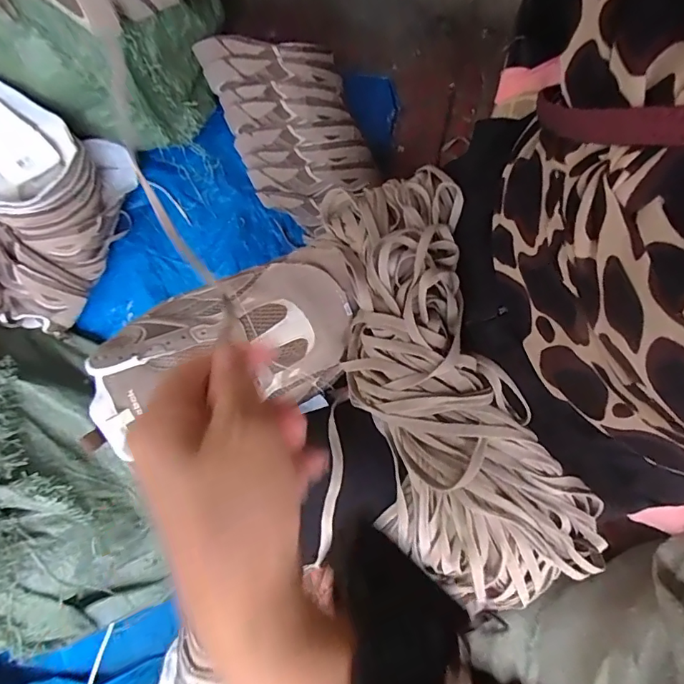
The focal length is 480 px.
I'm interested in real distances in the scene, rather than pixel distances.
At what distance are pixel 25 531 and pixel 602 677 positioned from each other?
0.83 m

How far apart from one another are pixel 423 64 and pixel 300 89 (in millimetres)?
289

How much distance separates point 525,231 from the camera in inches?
10.65

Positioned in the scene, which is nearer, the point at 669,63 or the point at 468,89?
the point at 669,63

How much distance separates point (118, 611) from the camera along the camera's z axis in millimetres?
852

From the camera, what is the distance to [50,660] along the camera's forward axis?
2.741ft

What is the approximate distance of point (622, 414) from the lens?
0.26 meters

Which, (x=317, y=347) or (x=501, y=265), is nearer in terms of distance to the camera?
(x=501, y=265)

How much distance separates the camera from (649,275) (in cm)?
16.0

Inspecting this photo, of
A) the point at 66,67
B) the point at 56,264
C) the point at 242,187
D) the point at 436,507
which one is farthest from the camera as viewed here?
the point at 242,187

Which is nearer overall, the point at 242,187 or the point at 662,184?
the point at 662,184

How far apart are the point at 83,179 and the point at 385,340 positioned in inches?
28.71

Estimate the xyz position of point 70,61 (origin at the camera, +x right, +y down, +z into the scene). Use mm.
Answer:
(-406, -423, 735)

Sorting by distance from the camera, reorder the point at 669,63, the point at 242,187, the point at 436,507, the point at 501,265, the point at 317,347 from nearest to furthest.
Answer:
1. the point at 669,63
2. the point at 501,265
3. the point at 436,507
4. the point at 317,347
5. the point at 242,187

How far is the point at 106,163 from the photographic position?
0.91 m

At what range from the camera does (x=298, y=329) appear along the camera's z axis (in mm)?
365

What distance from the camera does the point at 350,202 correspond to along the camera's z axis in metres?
0.43

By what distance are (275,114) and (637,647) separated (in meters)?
0.91

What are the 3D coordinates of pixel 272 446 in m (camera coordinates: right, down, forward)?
(-0.027, 0.041, 0.192)

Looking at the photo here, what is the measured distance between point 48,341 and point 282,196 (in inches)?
20.58

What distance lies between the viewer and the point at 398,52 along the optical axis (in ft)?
3.00

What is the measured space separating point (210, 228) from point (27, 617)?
70.9 cm

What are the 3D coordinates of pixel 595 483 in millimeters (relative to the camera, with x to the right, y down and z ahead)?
(179, 99, 329)
